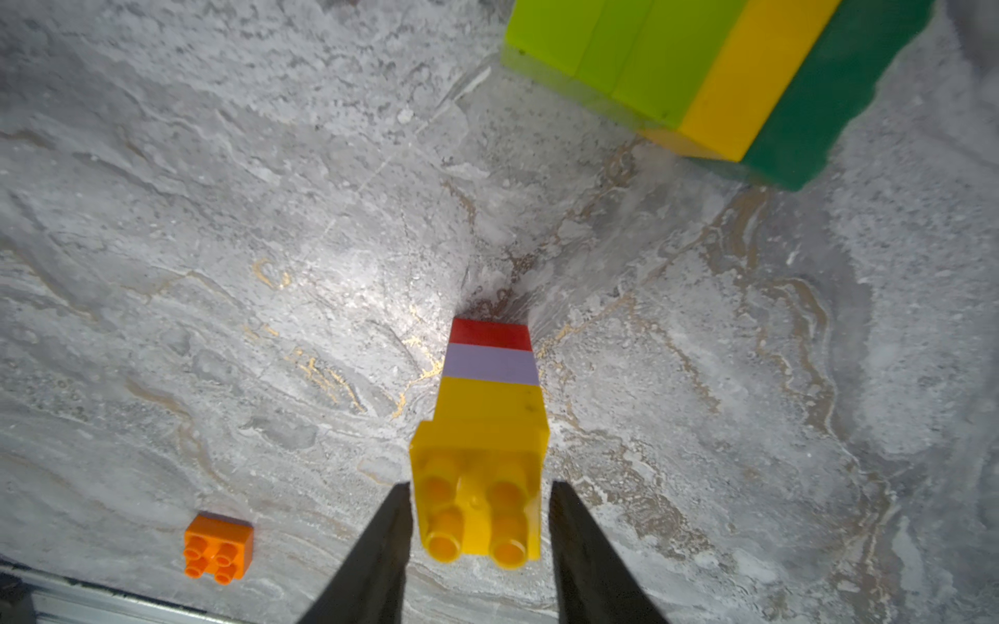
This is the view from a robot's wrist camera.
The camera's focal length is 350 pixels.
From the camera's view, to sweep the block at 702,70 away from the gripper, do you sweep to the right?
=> Yes.
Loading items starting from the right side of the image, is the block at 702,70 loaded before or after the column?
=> Before.
